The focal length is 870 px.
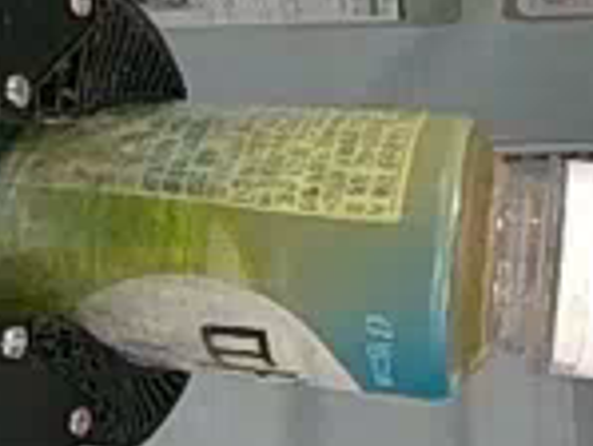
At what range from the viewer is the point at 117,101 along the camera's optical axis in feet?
0.564

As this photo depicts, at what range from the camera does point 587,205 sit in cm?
13.5

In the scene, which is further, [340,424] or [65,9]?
[340,424]

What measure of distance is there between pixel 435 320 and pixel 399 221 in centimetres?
1.7

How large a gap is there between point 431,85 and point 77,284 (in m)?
0.228

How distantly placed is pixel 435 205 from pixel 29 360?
0.069m

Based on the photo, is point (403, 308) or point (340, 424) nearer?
point (403, 308)

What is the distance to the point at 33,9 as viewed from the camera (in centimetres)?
14.8

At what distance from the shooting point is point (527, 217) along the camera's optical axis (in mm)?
139

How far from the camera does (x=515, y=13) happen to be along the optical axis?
0.958 ft

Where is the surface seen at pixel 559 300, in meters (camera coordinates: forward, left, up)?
(0.134, -0.042, -0.013)

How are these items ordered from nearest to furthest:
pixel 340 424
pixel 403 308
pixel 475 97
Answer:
pixel 403 308 → pixel 475 97 → pixel 340 424

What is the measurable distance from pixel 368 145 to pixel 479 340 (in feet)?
0.124

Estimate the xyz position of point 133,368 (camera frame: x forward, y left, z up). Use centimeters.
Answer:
(16.9, 2.9, -2.7)

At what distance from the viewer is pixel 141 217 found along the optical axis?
0.491ft

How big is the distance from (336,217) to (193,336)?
3.2cm

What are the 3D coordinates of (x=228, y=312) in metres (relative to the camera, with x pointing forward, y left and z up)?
(0.143, 0.010, -0.014)

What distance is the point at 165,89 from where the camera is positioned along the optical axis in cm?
18.5

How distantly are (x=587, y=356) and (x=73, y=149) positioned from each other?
0.095 m

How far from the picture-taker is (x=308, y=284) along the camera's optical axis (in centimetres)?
13.8

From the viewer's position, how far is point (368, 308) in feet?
0.444

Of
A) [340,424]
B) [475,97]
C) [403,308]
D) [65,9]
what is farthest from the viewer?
[340,424]
